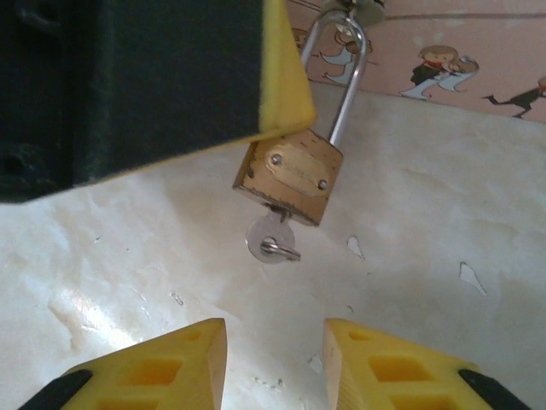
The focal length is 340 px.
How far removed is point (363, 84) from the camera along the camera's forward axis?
0.17 metres

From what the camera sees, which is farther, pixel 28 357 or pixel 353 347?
pixel 28 357

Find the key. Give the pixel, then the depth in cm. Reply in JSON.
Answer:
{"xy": [271, 238], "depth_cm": 10.2}

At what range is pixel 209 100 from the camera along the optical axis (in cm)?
6.3

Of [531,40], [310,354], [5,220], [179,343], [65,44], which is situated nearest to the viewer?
[65,44]

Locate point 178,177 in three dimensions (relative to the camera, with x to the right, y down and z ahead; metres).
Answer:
(-0.047, -0.016, 0.167)

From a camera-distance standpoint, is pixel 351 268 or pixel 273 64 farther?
pixel 351 268

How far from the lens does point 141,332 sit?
0.502ft

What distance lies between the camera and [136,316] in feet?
0.51

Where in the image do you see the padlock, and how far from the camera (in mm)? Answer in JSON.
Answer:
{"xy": [288, 175], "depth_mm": 99}

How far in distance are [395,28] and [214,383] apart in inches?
5.26

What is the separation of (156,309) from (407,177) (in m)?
0.13

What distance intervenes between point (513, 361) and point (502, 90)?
116 mm

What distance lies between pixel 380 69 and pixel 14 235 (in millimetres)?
195

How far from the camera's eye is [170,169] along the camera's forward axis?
0.553 ft

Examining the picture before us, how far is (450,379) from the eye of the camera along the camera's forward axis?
6.1cm

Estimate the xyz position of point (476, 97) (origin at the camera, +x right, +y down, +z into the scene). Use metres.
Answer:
(0.094, -0.051, 0.154)

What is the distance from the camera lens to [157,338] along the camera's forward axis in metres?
0.08

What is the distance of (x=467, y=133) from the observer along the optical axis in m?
0.16
